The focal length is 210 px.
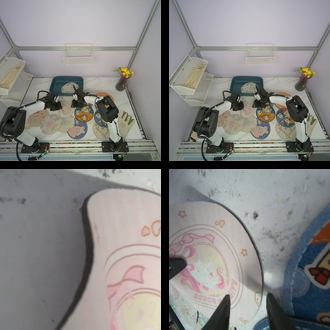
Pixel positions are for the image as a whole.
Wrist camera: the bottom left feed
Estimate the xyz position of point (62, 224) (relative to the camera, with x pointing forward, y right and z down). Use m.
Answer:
(0.100, -0.008, -0.010)

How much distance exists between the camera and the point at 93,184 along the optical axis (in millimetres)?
104

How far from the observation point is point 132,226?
0.111 meters

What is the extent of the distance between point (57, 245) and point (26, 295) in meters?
0.026

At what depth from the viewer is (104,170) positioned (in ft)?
0.347

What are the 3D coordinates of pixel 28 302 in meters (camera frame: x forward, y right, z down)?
(0.096, -0.023, 0.023)

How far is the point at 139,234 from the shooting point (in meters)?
0.113

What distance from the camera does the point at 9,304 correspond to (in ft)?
0.307

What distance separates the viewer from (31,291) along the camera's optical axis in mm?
97

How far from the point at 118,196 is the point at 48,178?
0.114ft

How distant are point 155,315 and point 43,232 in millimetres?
79

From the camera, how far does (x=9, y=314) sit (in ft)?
0.308

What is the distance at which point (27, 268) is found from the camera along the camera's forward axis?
0.313ft

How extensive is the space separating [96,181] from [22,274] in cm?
5.3

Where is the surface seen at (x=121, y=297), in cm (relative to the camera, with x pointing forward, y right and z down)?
(11.2, 2.3, 2.5)

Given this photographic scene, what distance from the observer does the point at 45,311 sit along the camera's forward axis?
0.325 ft
